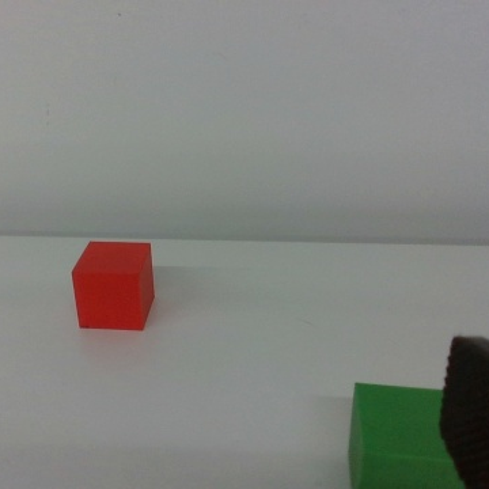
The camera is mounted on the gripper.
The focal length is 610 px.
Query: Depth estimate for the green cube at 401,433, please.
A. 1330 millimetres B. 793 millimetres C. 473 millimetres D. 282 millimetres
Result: D.
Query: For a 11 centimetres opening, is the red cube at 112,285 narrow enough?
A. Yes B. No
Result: A.
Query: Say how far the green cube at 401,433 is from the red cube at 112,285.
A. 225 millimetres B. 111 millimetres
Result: A.
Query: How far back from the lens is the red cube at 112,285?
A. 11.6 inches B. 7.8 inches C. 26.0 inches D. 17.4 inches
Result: D.
